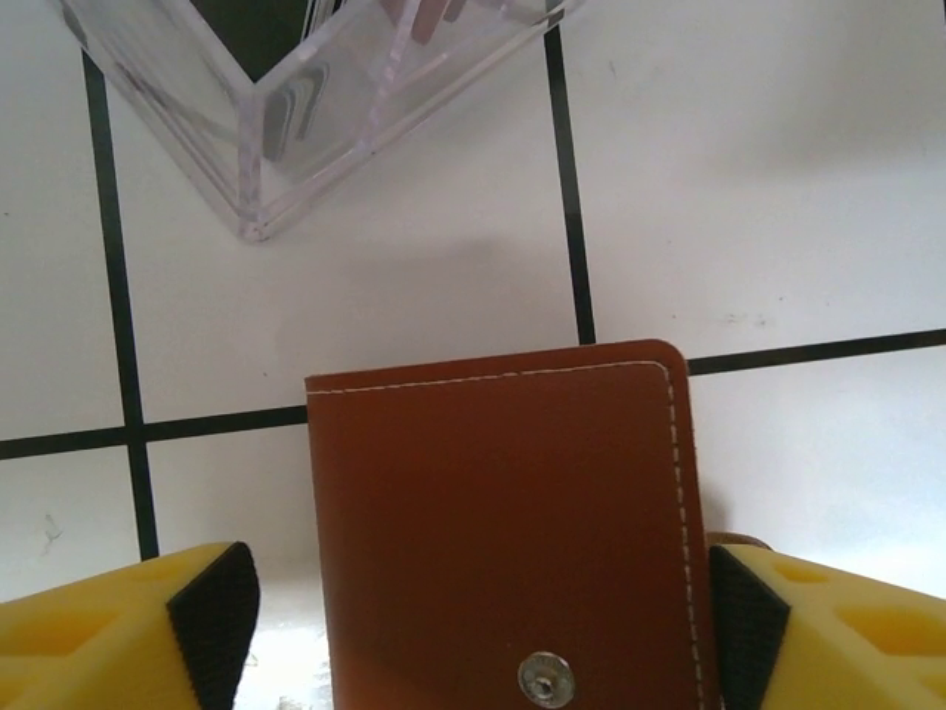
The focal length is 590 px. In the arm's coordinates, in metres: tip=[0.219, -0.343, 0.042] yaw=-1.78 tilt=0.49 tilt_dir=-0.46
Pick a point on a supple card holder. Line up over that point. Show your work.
Supple card holder: at (510, 524)
Going straight down, the gripper lands at: (478, 571)
Error right in the image: about 0.003 m
Error up in the image: about 0.011 m
Image right, in the arm's axes = (cos(yaw), sin(yaw)) = (cos(-1.78), sin(-1.78)) = (-0.208, -0.978)
Image up, in the arm's axes = (-sin(yaw), cos(yaw)) = (0.978, -0.208)
Move = error right * image right + error up * image up = 0.003 * (-0.208, -0.978) + 0.011 * (0.978, -0.208) = (0.010, -0.005) m
New position = tip + move = (0.219, -0.343) + (0.010, -0.005) = (0.229, -0.348) m
Length of the move = sqrt(0.010^2 + (-0.005)^2) = 0.011 m
Lined up before the move (within 0.02 m)? 0.011 < 0.02, so yes
